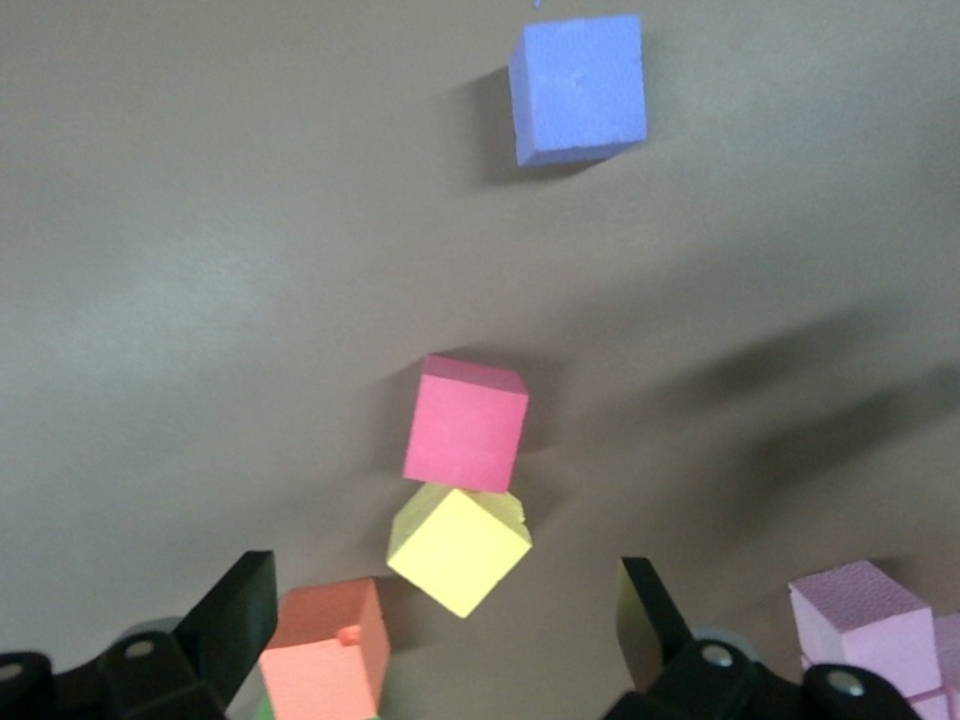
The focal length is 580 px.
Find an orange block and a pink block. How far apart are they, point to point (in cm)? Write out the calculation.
Orange block: at (324, 659), depth ≈ 34.4 cm
Pink block: at (471, 405), depth ≈ 31.9 cm
Difference across the image ≈ 17.6 cm
Depth difference = 34.4 - 31.9 = 2.5 cm
Straight-line distance = sqrt(difference across the image^2 + depth difference^2) = sqrt(17.6^2 + 2.5^2) = 17.8 cm
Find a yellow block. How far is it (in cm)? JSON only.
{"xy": [458, 539], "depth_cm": 33.5}
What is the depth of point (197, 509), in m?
0.384
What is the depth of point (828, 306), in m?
0.381
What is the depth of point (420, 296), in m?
0.363
